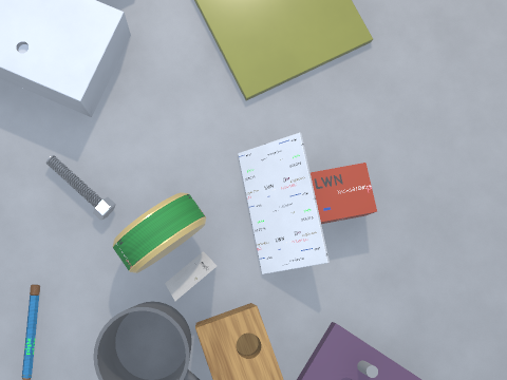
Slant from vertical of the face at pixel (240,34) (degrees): 90
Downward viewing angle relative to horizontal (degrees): 80
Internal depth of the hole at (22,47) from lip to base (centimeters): 0.7
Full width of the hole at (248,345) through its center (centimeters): 2.2
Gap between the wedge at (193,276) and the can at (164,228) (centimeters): 1.9
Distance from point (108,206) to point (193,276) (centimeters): 10.7
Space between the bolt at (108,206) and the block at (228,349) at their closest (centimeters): 13.4
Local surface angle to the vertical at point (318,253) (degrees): 52
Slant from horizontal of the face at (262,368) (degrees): 0
